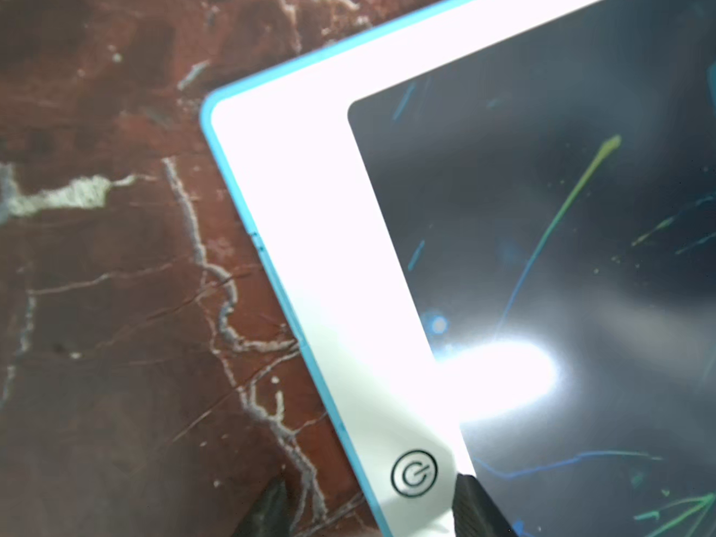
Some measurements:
Q1. With pixel x increasing to the right, is the image centre's x minus the drawing tablet's x-coordinate positive or negative?
A: positive
B: negative
A1. B

Q2. If motion from the round button near x=414, y=471's position to the drawing tablet's position continued one more equal step, would it end up to the left or right of the drawing tablet?
A: right
B: left
A2. A

